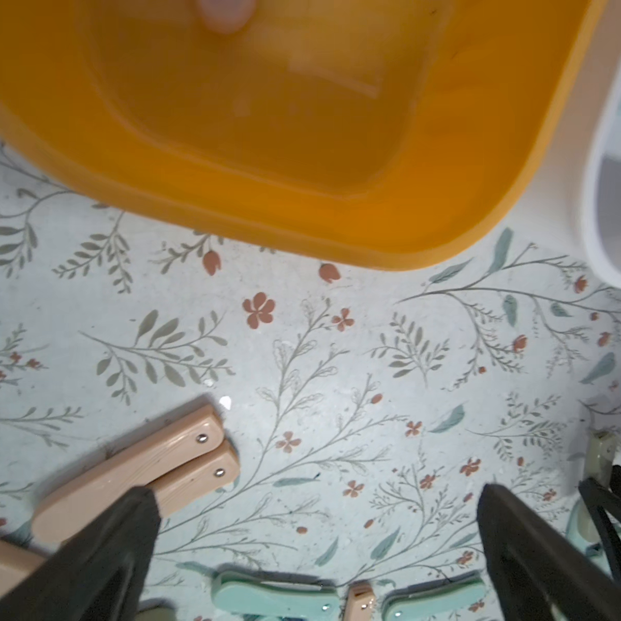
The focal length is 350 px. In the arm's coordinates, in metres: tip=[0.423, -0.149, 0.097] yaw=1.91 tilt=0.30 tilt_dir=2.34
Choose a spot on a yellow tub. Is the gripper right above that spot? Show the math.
Yellow tub: pixel (345, 132)
Going straight down, the gripper lands at: (277, 348)
Gap right in the image ≈ 0.035 m
Gap up in the image ≈ 0.096 m
Image right, in the arm's axes = (cos(yaw), sin(yaw)) = (cos(1.91), sin(1.91)) = (-0.333, 0.943)
Image up, in the arm's axes = (-sin(yaw), cos(yaw)) = (-0.943, -0.333)
Move = gap right × image right + gap up × image up = 0.035 × (-0.333, 0.943) + 0.096 × (-0.943, -0.333) = (-0.102, 0.001) m
Target = tip + move = (0.423, -0.149) + (-0.102, 0.001) = (0.321, -0.148) m
Distance to move = √((-0.102)² + 0.001²) = 0.102 m
Lined up (within 0.02 m)? 0.102 ≥ 0.02, so no
